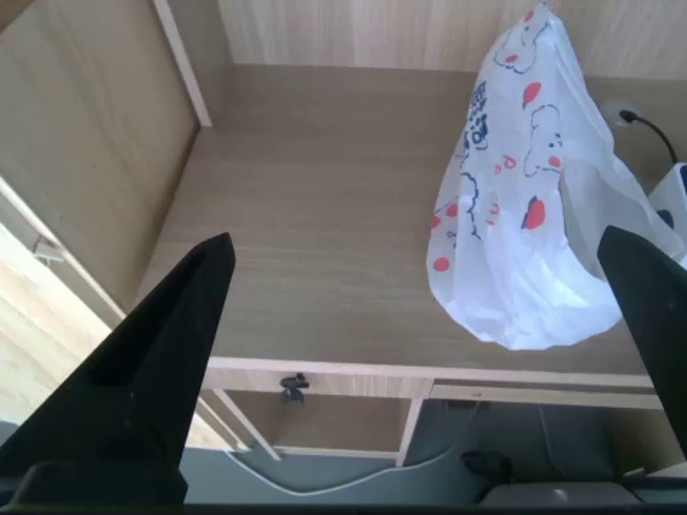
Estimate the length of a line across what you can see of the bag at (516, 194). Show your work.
Real span ≈ 25.1 cm
Opposite edges: (469, 107), (592, 333)
Apparent span = √((592 − 469)² + (333 − 107)²) = 257 px
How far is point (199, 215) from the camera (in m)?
0.53
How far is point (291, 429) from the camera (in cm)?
95.8
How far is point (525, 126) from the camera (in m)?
0.42
